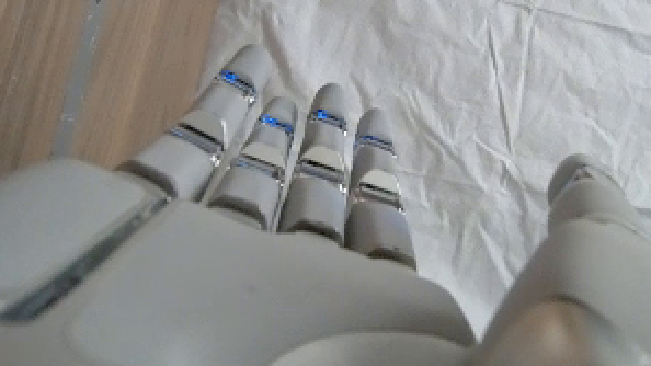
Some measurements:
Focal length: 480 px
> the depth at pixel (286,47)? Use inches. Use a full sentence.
Pixel (286,47) appears at a camera distance of 20.9 in.
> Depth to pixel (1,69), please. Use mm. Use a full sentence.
Pixel (1,69) is at a depth of 217 mm.
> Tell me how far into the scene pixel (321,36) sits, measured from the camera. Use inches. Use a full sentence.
The distance between the lens and pixel (321,36) is 21.1 in.
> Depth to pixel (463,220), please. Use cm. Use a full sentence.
In camera coordinates, pixel (463,220) has a depth of 55.5 cm.
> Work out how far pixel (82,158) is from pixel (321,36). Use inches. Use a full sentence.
In the real scene, pixel (82,158) and pixel (321,36) are separated by 11.6 in, point to point.
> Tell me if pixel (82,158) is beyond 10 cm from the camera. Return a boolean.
true
